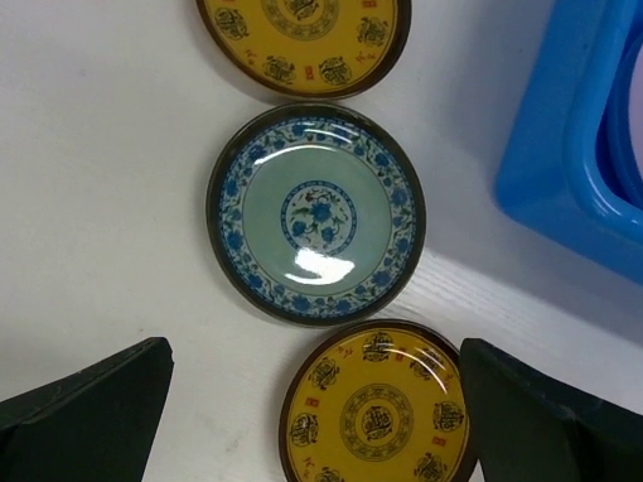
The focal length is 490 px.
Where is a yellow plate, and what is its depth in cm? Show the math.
Pixel: (308, 41)
Edge pixels: (216, 41), (405, 41)
Size in pixels = 405 - 216 = 189 px
Real size ≈ 13.2 cm
Depth = focal length · real size / size in pixels = 490 · 13.2 / 189 = 34.2 cm
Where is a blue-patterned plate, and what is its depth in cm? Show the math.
Pixel: (317, 202)
Edge pixels: (316, 104), (316, 324)
Size in pixels = 324 - 104 = 220 px
Real size ≈ 14.8 cm
Depth = focal length · real size / size in pixels = 490 · 14.8 / 220 = 33.0 cm
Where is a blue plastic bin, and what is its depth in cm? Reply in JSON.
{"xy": [580, 199], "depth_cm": 25.8}
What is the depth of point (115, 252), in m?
0.306
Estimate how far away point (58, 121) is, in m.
0.298
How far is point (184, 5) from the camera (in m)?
0.320
